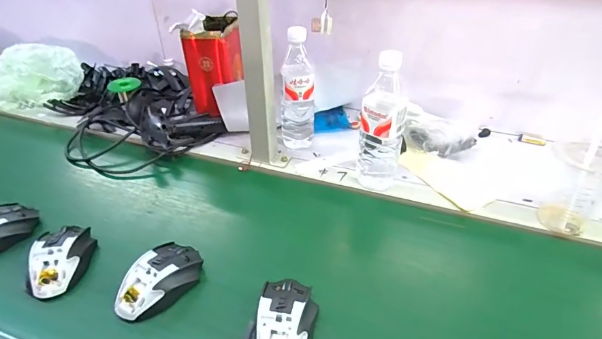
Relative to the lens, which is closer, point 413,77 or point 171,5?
point 413,77

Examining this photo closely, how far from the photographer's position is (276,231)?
2.194 feet

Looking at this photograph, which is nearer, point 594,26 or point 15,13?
point 594,26

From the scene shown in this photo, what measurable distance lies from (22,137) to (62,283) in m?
0.804

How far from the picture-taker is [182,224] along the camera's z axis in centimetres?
60.4

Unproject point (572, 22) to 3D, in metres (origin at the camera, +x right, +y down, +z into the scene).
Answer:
(0.485, -0.262, 0.689)

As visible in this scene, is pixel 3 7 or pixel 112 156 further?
pixel 3 7

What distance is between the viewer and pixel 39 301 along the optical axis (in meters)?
0.487

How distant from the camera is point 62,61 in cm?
96.3

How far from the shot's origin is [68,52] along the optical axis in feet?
3.295

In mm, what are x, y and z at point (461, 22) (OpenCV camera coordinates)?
(310, -284, 745)

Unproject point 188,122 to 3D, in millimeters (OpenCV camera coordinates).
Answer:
(-229, -96, 782)

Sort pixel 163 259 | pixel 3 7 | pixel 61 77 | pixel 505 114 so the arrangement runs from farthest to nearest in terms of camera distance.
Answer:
pixel 3 7
pixel 61 77
pixel 505 114
pixel 163 259

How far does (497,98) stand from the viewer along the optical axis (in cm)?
78.7

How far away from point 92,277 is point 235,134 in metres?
0.382

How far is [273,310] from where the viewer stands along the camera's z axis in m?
0.436

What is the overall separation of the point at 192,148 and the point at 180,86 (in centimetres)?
23.3

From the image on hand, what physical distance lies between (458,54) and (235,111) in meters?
0.461

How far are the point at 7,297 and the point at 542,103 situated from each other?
0.945m

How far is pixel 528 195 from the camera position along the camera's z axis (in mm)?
641

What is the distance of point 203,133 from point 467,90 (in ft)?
1.813

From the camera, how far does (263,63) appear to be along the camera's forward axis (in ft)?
2.003

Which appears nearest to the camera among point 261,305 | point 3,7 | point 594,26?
point 261,305
